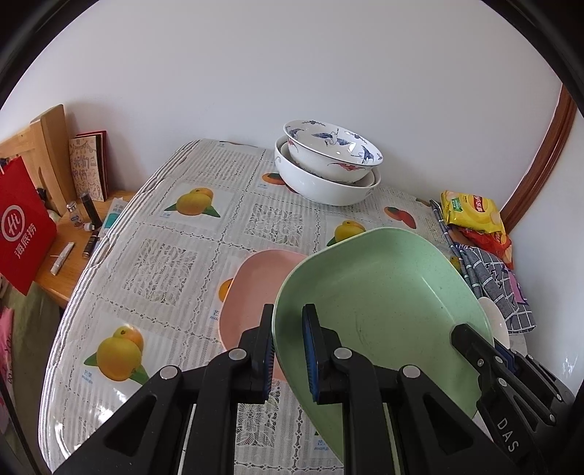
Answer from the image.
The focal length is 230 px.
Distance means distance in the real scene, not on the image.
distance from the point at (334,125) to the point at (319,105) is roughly 58 millimetres
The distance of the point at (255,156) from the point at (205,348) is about 383 millimetres.
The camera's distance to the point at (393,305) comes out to 142 millimetres.
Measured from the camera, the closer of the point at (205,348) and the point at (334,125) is the point at (205,348).
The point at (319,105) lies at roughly 391 millimetres from the camera.
